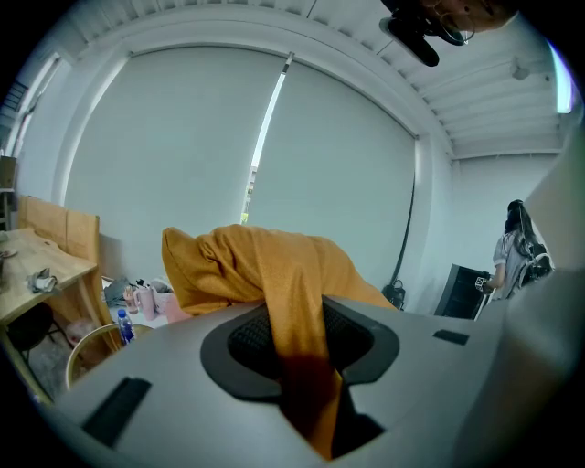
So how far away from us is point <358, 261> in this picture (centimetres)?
Point <358, 261> sits about 119.9 cm away.
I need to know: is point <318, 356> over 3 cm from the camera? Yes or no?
yes
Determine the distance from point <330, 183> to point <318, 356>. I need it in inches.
Around 40.1 in, point to point.
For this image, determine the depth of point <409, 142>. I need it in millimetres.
Estimated at 1256 mm.
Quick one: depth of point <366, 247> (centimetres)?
Close to 120.4 cm.
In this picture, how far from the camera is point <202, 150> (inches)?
Close to 26.6 in.
